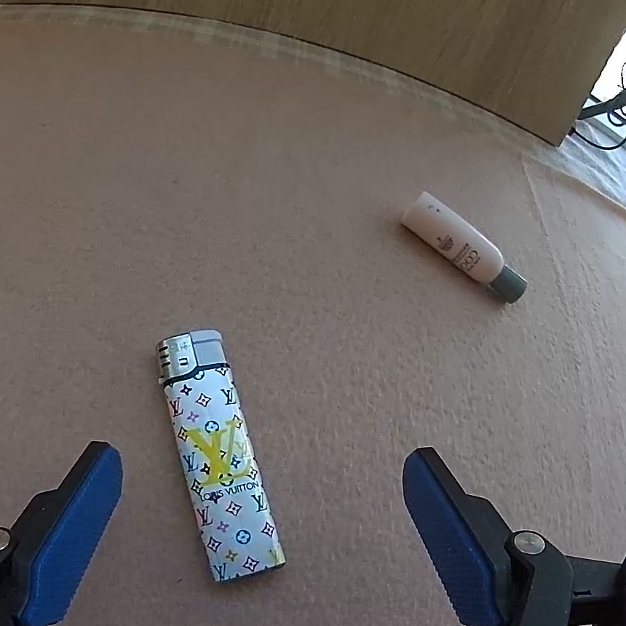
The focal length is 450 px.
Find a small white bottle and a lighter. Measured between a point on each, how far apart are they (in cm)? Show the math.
Small white bottle: at (443, 229), depth ≈ 19.8 cm
Lighter: at (237, 528), depth ≈ 12.4 cm
Difference across the image ≈ 14.2 cm
Depth difference = 19.8 - 12.4 = 7.4 cm
Straight-line distance = √(difference across the image² + depth difference²) = √(14.2² + 7.4²) = 16.0 cm
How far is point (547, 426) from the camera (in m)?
0.179
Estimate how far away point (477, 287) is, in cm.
20.8
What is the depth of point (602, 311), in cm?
23.1
